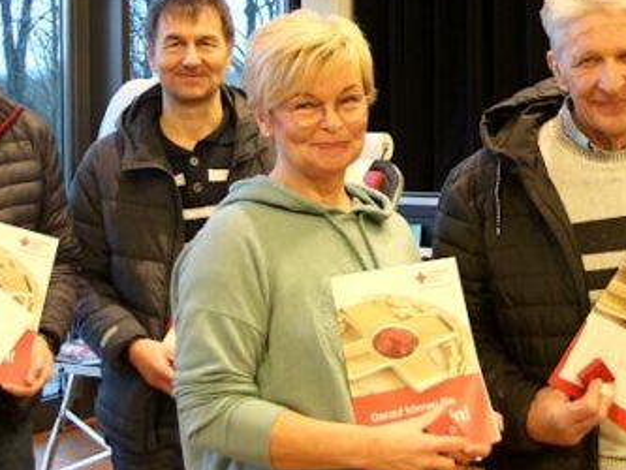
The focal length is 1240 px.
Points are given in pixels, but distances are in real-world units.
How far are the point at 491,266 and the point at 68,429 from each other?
404cm

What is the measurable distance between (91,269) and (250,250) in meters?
0.91

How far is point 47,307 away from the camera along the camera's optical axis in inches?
83.8

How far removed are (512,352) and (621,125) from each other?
0.35m

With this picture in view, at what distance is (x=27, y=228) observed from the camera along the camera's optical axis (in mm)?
2092

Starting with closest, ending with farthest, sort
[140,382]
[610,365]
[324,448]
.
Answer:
[324,448], [610,365], [140,382]

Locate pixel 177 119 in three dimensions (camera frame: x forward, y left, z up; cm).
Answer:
(228, 24, 21)

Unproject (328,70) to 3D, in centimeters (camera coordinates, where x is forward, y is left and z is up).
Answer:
(144, -2, 19)

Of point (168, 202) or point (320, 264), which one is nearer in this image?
point (320, 264)

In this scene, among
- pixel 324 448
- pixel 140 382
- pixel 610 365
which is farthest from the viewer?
pixel 140 382

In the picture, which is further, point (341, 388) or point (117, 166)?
point (117, 166)

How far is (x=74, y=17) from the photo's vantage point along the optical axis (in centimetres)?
541

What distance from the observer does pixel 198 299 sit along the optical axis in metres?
1.43

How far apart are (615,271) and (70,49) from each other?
13.4ft

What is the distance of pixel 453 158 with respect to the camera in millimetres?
6412

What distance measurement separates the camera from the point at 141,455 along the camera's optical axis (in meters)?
2.18

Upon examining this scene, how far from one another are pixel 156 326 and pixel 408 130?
443cm

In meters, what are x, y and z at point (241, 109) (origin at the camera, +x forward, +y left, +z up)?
(2.32, 0.13, 0.23)

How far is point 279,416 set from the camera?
139cm

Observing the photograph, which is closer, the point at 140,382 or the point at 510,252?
the point at 510,252

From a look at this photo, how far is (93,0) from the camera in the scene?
544cm

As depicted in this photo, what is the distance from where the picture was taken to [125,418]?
2187 millimetres

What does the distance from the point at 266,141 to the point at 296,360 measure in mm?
920
